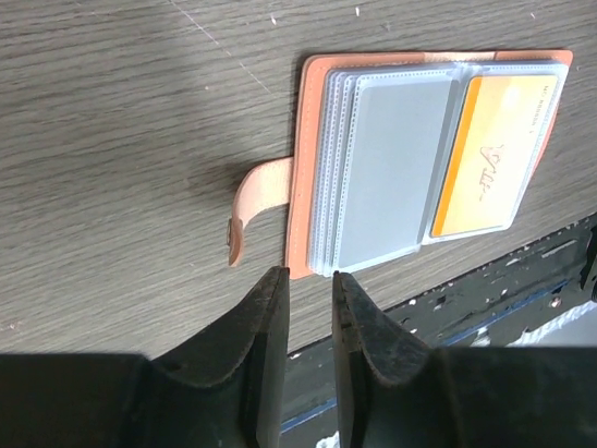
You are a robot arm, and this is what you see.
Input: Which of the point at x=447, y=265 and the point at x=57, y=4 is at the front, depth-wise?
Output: the point at x=57, y=4
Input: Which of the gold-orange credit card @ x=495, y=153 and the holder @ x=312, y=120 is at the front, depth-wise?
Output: the holder
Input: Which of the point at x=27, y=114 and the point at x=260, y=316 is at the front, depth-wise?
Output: the point at x=260, y=316
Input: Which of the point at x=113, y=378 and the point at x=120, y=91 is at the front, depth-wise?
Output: the point at x=113, y=378
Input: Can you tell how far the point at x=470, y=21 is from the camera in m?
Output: 0.202 m
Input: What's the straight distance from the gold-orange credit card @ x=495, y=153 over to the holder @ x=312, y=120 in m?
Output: 0.106 m
